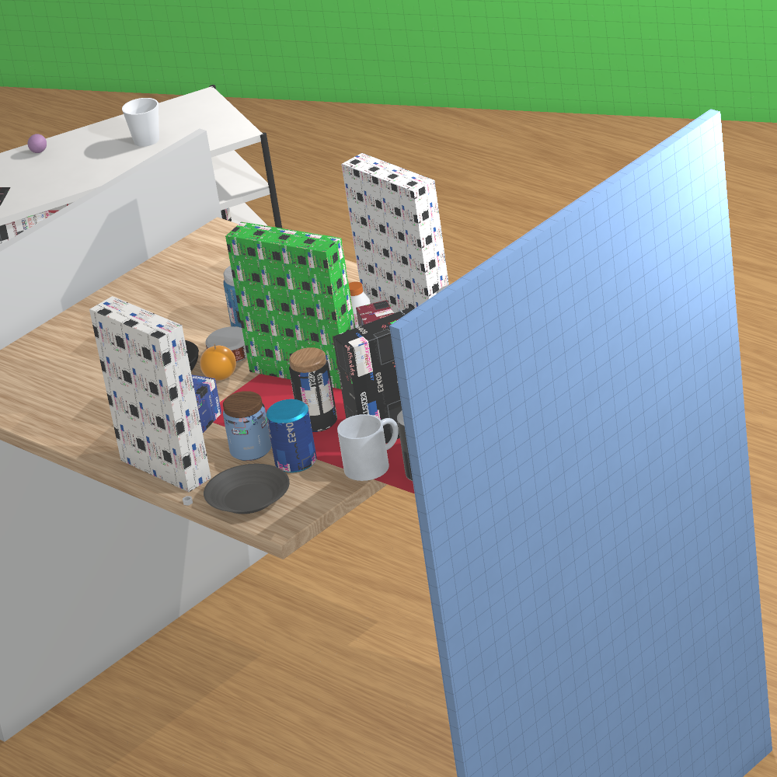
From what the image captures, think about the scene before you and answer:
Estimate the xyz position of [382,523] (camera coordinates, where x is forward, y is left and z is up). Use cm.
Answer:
(663.3, 1.3, -29.2)

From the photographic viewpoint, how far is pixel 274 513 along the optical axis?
5.23 m

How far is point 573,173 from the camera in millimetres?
7898

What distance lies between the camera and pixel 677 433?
5.27m

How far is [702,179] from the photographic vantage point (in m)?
5.12

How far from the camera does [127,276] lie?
6023mm

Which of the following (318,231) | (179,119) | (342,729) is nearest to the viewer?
(342,729)

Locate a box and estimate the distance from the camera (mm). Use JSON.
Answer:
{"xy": [395, 232], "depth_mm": 5640}

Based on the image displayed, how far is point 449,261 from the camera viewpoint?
7.59 m

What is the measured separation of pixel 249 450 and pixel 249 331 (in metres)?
0.31

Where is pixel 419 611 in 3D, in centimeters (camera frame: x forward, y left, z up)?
(633.7, -6.5, -46.1)

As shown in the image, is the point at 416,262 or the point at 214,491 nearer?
the point at 214,491

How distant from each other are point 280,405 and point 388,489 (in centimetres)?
145.3

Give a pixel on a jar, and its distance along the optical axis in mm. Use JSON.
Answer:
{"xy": [314, 386], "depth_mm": 5382}

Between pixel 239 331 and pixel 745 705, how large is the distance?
3.837ft

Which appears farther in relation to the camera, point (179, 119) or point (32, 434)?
point (179, 119)

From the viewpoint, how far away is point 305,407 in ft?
17.39

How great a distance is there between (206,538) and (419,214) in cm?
115.6

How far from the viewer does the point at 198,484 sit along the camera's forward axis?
533.3 cm
